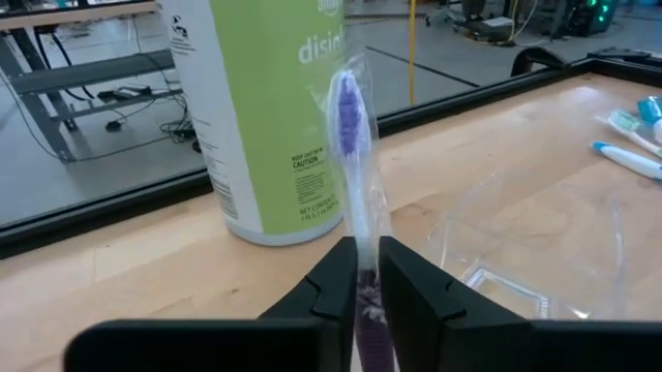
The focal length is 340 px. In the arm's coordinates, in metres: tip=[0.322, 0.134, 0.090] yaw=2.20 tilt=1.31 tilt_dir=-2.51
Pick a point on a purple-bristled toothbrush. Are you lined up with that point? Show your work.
Purple-bristled toothbrush: at (352, 165)
Spot straight below the gripper: (364, 247)
Gap right in the image ≈ -0.005 m
Gap up in the image ≈ 0.010 m
Image right, in the arm's axes = (cos(yaw), sin(yaw)) = (cos(2.20), sin(2.20)) = (-0.589, 0.808)
Image up, in the arm's axes = (-sin(yaw), cos(yaw)) = (-0.808, -0.589)
Move = gap right · image right + gap up · image up = -0.005 · (-0.589, 0.808) + 0.010 · (-0.808, -0.589) = (-0.005, -0.010) m
Target = tip + move = (0.322, 0.134) + (-0.005, -0.010) = (0.317, 0.124) m
Length of the move = √((-0.005)² + (-0.010)²) = 0.011 m
Lined up (within 0.02 m)? 0.011 < 0.02, so yes
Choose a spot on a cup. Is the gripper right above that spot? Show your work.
Cup: at (543, 243)
Spot straight below the gripper: (364, 247)
Gap right in the image ≈ 0.141 m
Gap up in the image ≈ 0.097 m
Image right, in the arm's axes = (cos(yaw), sin(yaw)) = (cos(2.20), sin(2.20)) = (-0.589, 0.808)
Image up, in the arm's axes = (-sin(yaw), cos(yaw)) = (-0.808, -0.589)
Move = gap right · image right + gap up · image up = 0.141 · (-0.589, 0.808) + 0.097 · (-0.808, -0.589) = (-0.161, 0.057) m
Target = tip + move = (0.322, 0.134) + (-0.161, 0.057) = (0.161, 0.191) m
Length of the move = √((-0.161)² + 0.057²) = 0.171 m
Lined up (within 0.02 m)? 0.171 ≥ 0.02, so no
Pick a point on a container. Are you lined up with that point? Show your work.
Container: at (263, 103)
Spot straight below the gripper: (364, 247)
Gap right in the image ≈ -0.049 m
Gap up in the image ≈ 0.100 m
Image right, in the arm's axes = (cos(yaw), sin(yaw)) = (cos(2.20), sin(2.20)) = (-0.589, 0.808)
Image up, in the arm's axes = (-sin(yaw), cos(yaw)) = (-0.808, -0.589)
Move = gap right · image right + gap up · image up = -0.049 · (-0.589, 0.808) + 0.100 · (-0.808, -0.589) = (-0.052, -0.098) m
Target = tip + move = (0.322, 0.134) + (-0.052, -0.098) = (0.270, 0.036) m
Length of the move = √((-0.052)² + (-0.098)²) = 0.111 m
Lined up (within 0.02 m)? 0.111 ≥ 0.02, so no
